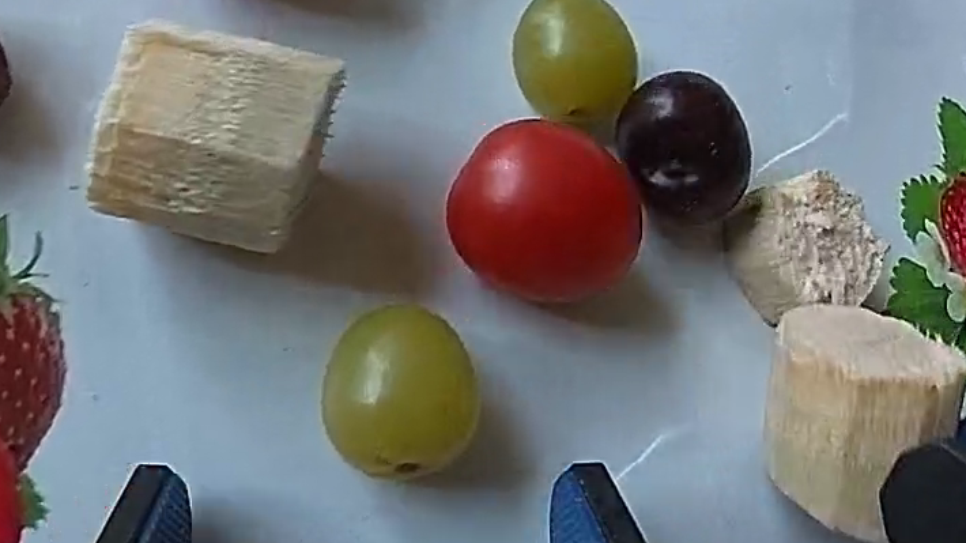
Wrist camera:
[request] What would you say the width of the red tomato at (542, 212) is, in cm? Tell me briefly.
[reply] Something like 3.2 centimetres.
